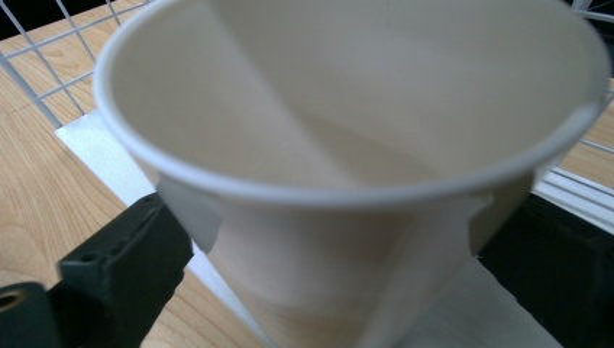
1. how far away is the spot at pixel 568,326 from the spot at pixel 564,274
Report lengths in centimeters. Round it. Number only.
1
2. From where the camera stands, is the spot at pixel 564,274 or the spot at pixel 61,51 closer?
spot at pixel 564,274
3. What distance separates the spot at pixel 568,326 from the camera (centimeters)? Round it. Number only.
6
